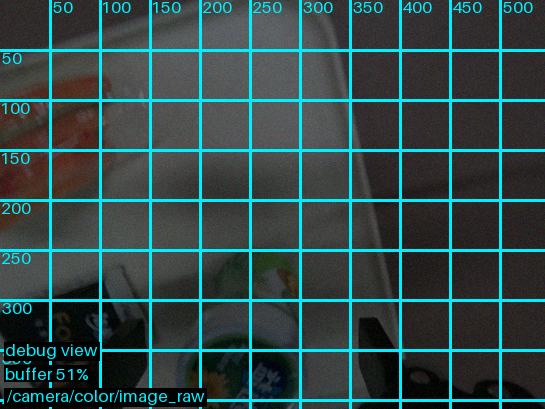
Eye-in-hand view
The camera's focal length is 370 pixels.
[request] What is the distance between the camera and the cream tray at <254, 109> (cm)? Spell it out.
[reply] Twenty centimetres.
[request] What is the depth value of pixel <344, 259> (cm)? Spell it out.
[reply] Twenty-two centimetres.
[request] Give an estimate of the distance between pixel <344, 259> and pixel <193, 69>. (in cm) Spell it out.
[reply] Fourteen centimetres.
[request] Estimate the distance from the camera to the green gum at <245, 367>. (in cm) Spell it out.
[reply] Fifteen centimetres.
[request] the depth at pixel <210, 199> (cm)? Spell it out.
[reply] Twenty-one centimetres.
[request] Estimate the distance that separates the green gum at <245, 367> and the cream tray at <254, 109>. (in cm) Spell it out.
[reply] Thirteen centimetres.
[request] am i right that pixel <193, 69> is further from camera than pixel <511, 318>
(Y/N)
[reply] N.
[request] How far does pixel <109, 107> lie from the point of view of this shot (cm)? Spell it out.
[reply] Twenty centimetres.
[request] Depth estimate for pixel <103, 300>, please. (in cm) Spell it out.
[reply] Twenty centimetres.
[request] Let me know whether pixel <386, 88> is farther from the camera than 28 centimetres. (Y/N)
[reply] N.
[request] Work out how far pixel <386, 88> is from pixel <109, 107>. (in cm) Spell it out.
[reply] Fifteen centimetres.
